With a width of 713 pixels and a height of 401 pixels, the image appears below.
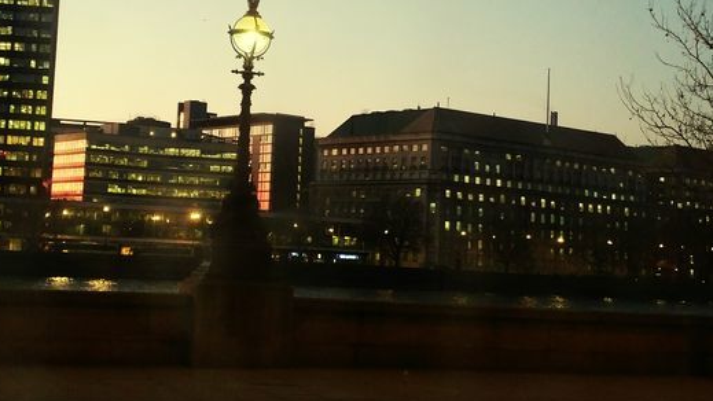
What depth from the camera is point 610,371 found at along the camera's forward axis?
68.0 ft

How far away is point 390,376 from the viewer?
17.8 meters

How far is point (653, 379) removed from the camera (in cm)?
2010

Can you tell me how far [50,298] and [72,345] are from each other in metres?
0.76

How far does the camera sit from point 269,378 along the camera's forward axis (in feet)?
53.8

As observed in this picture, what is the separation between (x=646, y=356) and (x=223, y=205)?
7.84 meters

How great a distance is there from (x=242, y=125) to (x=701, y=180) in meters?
9.86

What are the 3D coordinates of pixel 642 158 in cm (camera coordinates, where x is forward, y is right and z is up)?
(4456, 1027, 155)

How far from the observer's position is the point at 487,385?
692 inches

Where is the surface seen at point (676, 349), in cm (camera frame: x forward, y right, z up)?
(2117, 540, -251)

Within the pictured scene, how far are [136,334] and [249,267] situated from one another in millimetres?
1869

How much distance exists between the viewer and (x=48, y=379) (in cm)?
1491

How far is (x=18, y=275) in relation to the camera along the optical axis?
6237 cm

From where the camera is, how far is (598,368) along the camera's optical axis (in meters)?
20.6

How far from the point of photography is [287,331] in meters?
17.9

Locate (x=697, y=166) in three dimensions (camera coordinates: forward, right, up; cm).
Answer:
(2163, 593, 61)

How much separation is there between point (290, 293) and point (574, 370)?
552 centimetres
